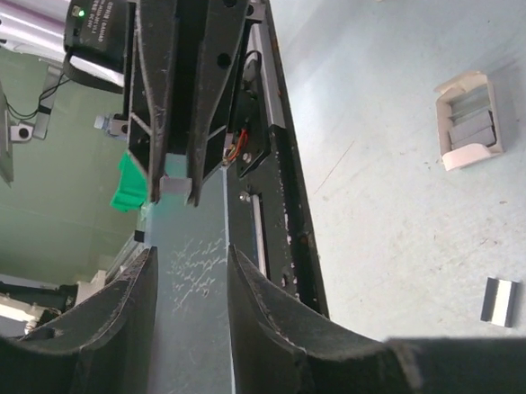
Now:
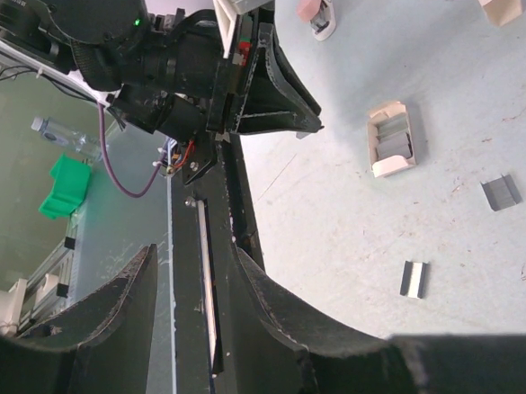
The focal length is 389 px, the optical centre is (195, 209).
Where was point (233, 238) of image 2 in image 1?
[288, 238]
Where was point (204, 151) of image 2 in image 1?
[257, 141]
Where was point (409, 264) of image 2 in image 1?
[493, 281]
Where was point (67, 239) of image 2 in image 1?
[137, 233]
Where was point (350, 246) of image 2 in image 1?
[418, 254]
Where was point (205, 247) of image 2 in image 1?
[260, 247]
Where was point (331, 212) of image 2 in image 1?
[395, 212]
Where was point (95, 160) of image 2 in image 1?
hidden
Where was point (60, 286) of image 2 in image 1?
hidden
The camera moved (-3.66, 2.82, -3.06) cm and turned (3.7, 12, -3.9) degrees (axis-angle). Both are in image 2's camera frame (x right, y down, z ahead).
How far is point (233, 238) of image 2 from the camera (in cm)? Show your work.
In image 1: (288, 238)
Lens distortion: small
Corrected for the turn = (288, 238) rotated by (-3.7, -12, 3.9) degrees = (202, 266)
Parallax in x = 202 - 233 = -31 px
Pixels from centre = 202 - 195 = 7 px
Depth = (focal length · move right - pixels from centre · move ahead) / parallax = (389 · (-3.66) - 7 · (-3.06)) / (-31) = (-1423.74 - (-21.42)) / (-31) = -1402.32 / (-31) = 45.2 cm
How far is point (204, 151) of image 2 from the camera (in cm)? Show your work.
In image 1: (257, 141)
Lens distortion: small
Corrected for the turn = (257, 141) rotated by (-3.7, -12, 3.9) degrees = (178, 169)
Parallax in x = 178 - 204 = -26 px
Pixels from centre = 178 - 195 = -17 px
Depth = (focal length · move right - pixels from centre · move ahead) / parallax = (389 · (-3.66) - (-17) · (-3.06)) / (-26) = (-1423.74 - 52.02) / (-26) = -1475.76 / (-26) = 56.8 cm
